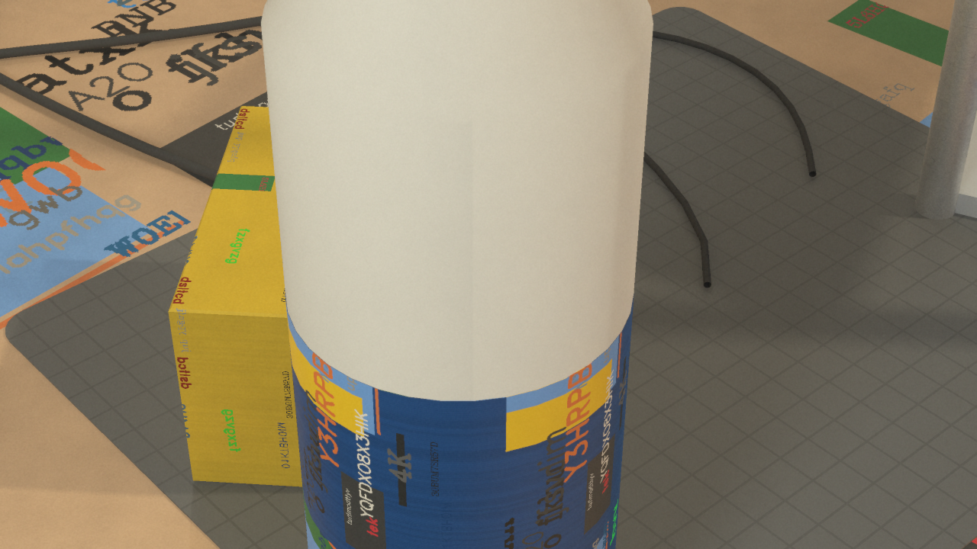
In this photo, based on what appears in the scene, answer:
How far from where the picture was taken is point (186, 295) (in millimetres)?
549

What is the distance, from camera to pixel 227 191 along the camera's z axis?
595 mm

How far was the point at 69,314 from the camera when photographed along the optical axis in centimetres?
66.3

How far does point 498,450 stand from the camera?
0.407 m

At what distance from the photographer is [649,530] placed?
574mm

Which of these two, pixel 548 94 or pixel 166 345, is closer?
pixel 548 94

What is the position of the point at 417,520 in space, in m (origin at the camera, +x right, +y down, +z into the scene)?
(-0.018, 0.061, 0.422)

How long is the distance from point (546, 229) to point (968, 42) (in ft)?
1.146

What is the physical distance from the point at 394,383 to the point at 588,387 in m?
0.049

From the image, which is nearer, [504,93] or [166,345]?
[504,93]

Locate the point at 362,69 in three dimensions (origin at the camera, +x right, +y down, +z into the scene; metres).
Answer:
(-0.026, -0.042, 0.350)

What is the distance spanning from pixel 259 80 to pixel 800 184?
257 mm

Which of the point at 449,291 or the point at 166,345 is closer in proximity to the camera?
the point at 449,291

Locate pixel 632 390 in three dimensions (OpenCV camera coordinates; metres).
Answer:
(0.053, 0.043, 0.629)

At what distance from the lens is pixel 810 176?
2.423ft

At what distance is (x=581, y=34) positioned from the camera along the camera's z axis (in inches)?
13.92

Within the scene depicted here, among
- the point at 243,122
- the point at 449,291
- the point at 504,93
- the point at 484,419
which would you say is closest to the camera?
the point at 504,93

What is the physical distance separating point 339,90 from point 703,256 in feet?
1.174

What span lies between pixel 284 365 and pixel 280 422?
0.026 meters

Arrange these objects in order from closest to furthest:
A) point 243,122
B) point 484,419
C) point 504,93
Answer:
point 504,93
point 484,419
point 243,122

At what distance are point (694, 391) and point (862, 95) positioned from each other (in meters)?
0.228

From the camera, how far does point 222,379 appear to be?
560mm

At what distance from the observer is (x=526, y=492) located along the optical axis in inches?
16.48
